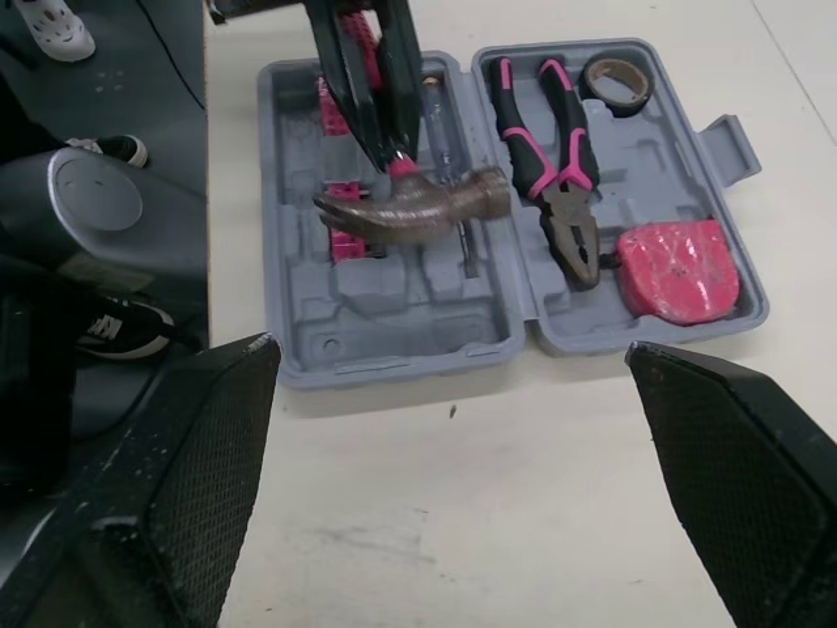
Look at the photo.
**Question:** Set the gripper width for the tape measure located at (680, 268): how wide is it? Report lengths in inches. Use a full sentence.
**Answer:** To grasp the tape measure located at (680, 268), the gripper must open about 2.4 in.

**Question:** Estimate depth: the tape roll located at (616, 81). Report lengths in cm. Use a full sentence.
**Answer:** The tape roll located at (616, 81) has a depth from the camera of 32.2 cm.

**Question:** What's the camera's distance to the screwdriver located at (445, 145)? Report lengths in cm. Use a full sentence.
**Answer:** Seen from the camera, the screwdriver located at (445, 145) lies at a depth of 28.9 cm.

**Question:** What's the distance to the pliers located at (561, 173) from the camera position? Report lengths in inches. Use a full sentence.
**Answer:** The z-distance from the camera to the pliers located at (561, 173) is 11.0 in.

